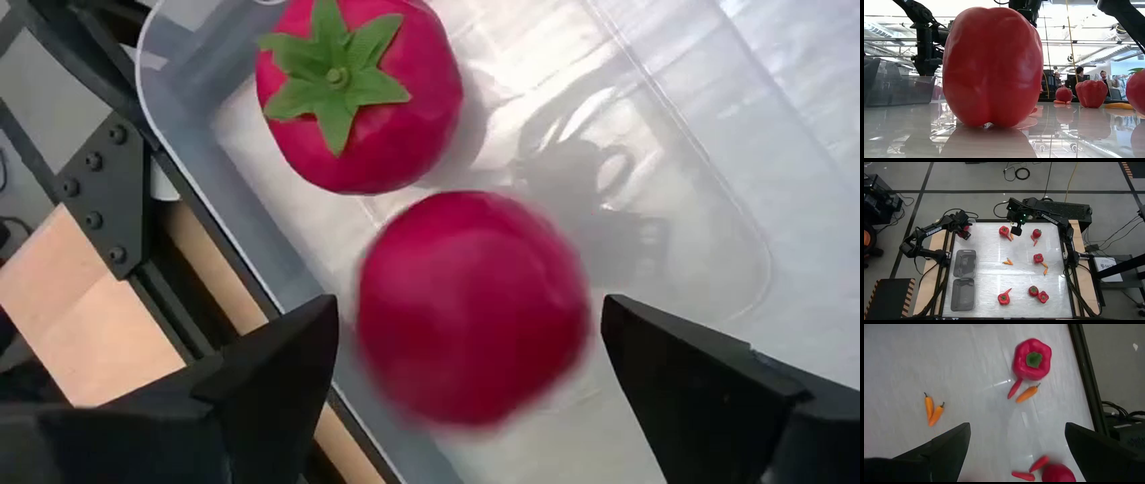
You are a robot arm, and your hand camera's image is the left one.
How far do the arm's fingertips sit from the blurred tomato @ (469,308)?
Around 0.4in, I'd say.
